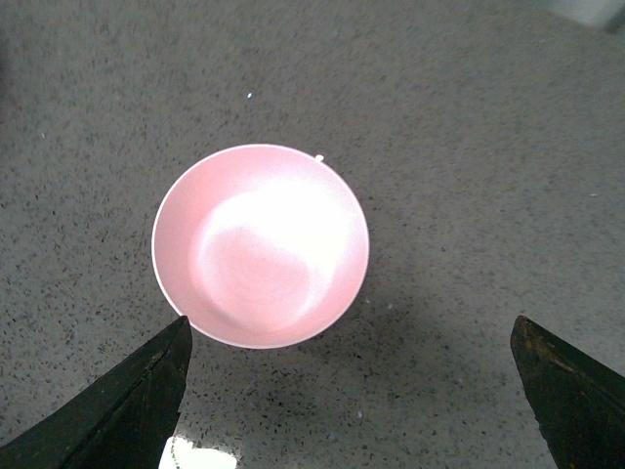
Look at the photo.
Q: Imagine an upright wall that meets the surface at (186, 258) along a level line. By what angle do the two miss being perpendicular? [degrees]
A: 67
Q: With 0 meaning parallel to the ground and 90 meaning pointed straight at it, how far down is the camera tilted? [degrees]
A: 68
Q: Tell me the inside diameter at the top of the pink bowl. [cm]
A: 11.5
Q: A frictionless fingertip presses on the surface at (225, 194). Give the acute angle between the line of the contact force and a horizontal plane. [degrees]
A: 24
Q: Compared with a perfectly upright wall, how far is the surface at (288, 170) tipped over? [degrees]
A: 25
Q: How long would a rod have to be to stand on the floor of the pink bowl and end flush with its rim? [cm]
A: 4.4
